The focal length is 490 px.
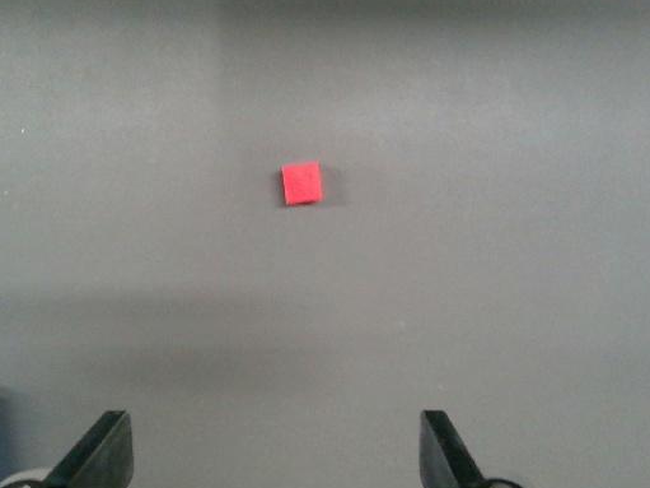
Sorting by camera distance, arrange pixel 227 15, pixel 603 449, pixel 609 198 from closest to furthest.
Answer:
pixel 227 15
pixel 609 198
pixel 603 449

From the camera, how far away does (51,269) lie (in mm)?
526

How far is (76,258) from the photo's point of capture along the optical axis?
0.524m

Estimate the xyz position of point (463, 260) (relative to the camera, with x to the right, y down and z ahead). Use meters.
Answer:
(0.147, 0.018, 0.531)

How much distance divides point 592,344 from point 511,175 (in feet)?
0.680

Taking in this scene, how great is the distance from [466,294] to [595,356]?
0.526ft

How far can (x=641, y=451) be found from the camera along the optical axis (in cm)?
56.6

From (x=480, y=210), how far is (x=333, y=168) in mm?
159

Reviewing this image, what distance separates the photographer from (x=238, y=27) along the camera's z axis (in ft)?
1.619

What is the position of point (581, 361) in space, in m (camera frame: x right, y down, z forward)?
(0.281, 0.129, 0.549)

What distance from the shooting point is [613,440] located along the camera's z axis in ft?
1.849

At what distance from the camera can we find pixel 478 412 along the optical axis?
0.556 meters

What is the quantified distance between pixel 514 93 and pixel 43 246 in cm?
52.2

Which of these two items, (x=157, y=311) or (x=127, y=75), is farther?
(x=157, y=311)

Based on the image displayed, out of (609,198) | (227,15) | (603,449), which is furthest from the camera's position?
(603,449)

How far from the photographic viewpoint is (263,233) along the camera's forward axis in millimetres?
524

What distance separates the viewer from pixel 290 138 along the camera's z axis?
0.511m

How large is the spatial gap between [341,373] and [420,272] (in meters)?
0.143

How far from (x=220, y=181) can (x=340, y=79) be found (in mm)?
161

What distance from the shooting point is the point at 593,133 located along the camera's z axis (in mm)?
514

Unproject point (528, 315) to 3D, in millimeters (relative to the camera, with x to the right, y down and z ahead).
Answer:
(219, 77, 541)

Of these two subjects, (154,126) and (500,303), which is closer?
(154,126)

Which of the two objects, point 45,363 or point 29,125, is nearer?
point 29,125
